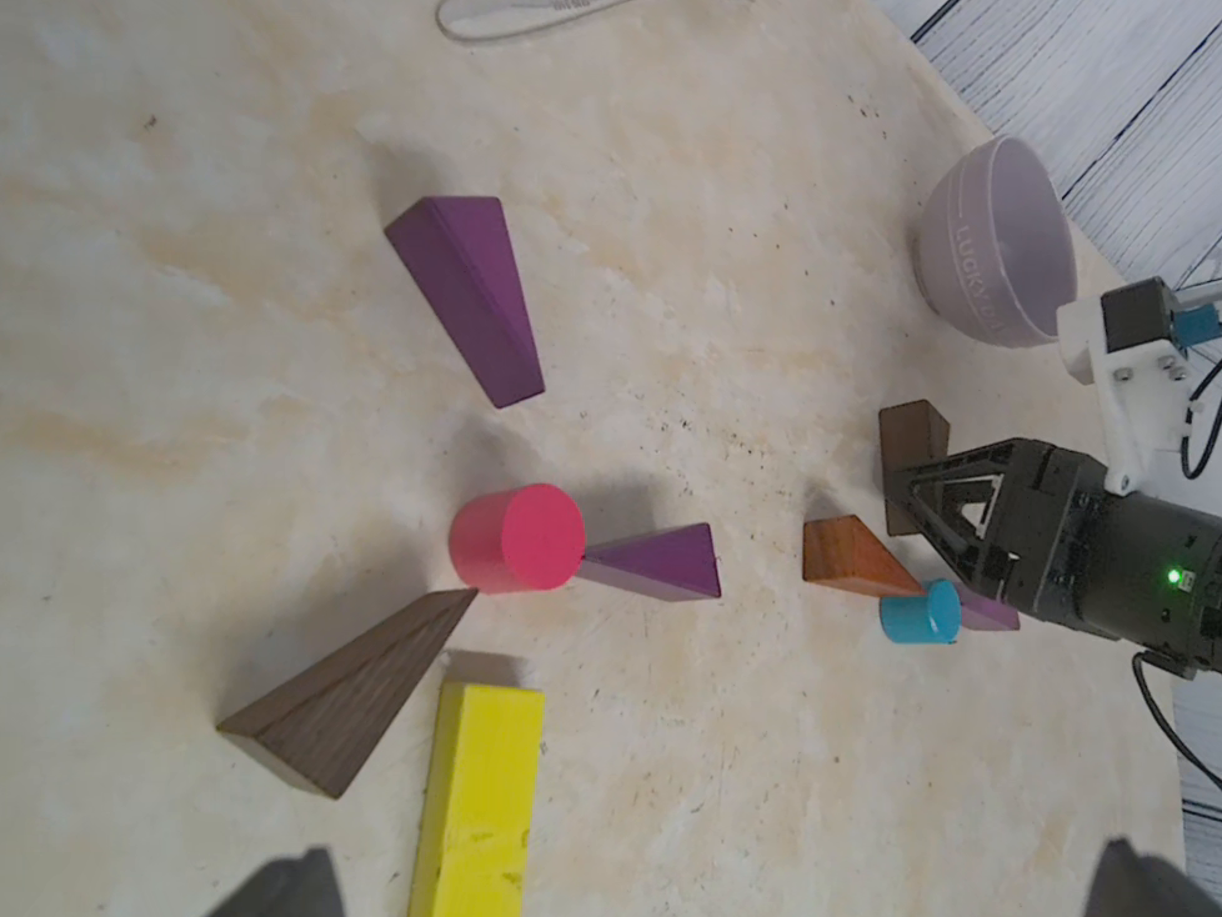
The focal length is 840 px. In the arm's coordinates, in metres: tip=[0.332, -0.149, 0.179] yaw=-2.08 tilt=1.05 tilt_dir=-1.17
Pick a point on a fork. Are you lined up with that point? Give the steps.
Fork: at (491, 10)
Where the gripper would land if lowered vertically: (199, 770)
Error right in the image ≈ 0.059 m
Error up in the image ≈ 0.237 m
Image right, in the arm's axes = (cos(yaw), sin(yaw)) = (cos(-2.08), sin(-2.08)) = (-0.487, -0.873)
Image up, in the arm's axes = (-sin(yaw), cos(yaw)) = (0.873, -0.487)
Move = error right · image right + error up · image up = 0.059 · (-0.487, -0.873) + 0.237 · (0.873, -0.487) = (0.178, -0.167) m
New position = tip + move = (0.332, -0.149) + (0.178, -0.167) = (0.510, -0.316) m
Length of the move = √(0.178² + (-0.167)²) = 0.244 m
Lined up (within 0.02 m)? 0.244 ≥ 0.02, so no
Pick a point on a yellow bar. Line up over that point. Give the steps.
Yellow bar: at (482, 760)
Where the gripper would land if lowered vertically: (199, 770)
Error right in the image ≈ 0.069 m
Error up in the image ≈ -0.001 m
Image right, in the arm's axes = (cos(yaw), sin(yaw)) = (cos(-2.08), sin(-2.08)) = (-0.487, -0.873)
Image up, in the arm's axes = (-sin(yaw), cos(yaw)) = (0.873, -0.487)
Move = error right · image right + error up · image up = 0.069 · (-0.487, -0.873) + (-0.001) · (0.873, -0.487) = (-0.034, -0.060) m
New position = tip + move = (0.332, -0.149) + (-0.034, -0.060) = (0.298, -0.209) m
Length of the move = √((-0.034)² + (-0.060)²) = 0.069 m
Already lined up (within 0.02 m)? 0.069 ≥ 0.02, so no
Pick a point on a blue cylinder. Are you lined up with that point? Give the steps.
Blue cylinder: at (916, 620)
Where the gripper would land if lowered vertically: (199, 770)
Error right in the image ≈ 0.295 m
Error up in the image ≈ 0.042 m
Image right, in the arm's axes = (cos(yaw), sin(yaw)) = (cos(-2.08), sin(-2.08)) = (-0.487, -0.873)
Image up, in the arm's axes = (-sin(yaw), cos(yaw)) = (0.873, -0.487)
Move = error right · image right + error up · image up = 0.295 · (-0.487, -0.873) + 0.042 · (0.873, -0.487) = (-0.107, -0.278) m
New position = tip + move = (0.332, -0.149) + (-0.107, -0.278) = (0.225, -0.427) m
Length of the move = √((-0.107)² + (-0.278)²) = 0.298 m
Lined up (within 0.02 m)? 0.298 ≥ 0.02, so no
